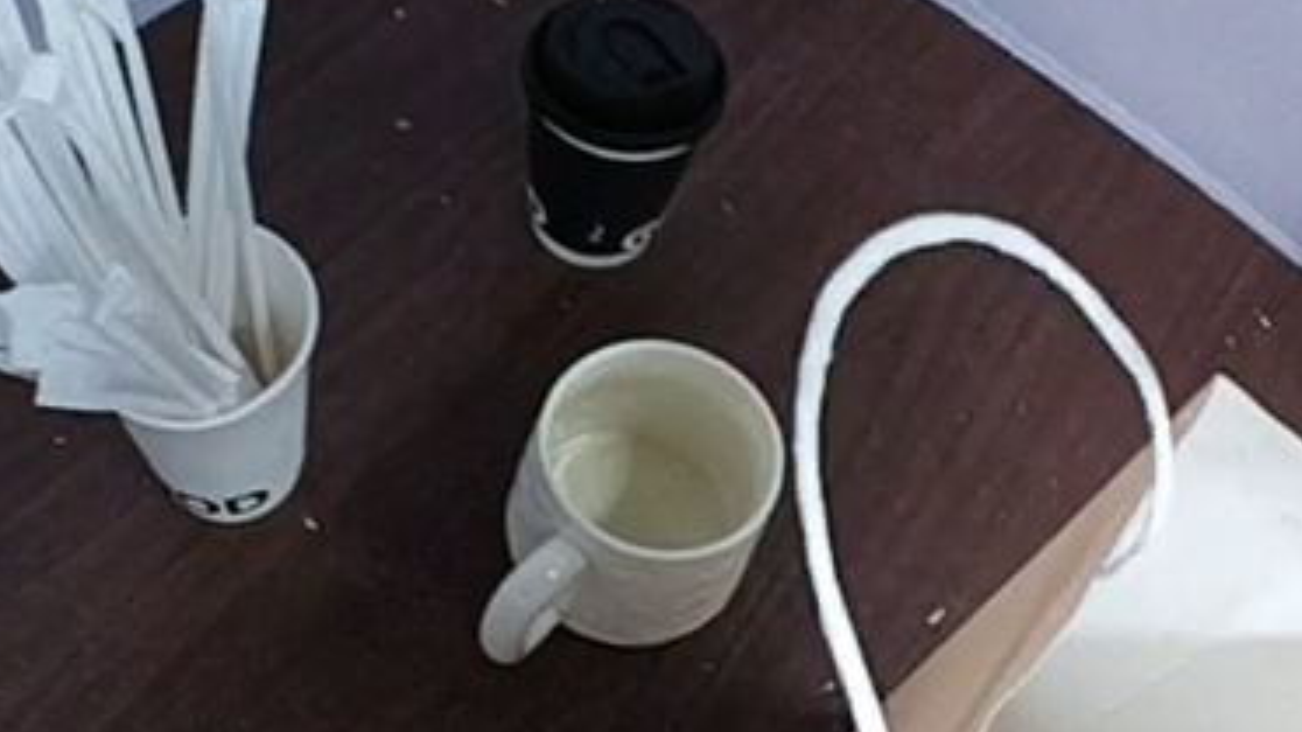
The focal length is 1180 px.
Quick check: width of the mug @ (649, 481) (millimeters)? Answer in JSON.
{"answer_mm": 91}

camera to the paper bag distance pls
I need it in millimeters. Answer in JSON.
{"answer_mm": 341}

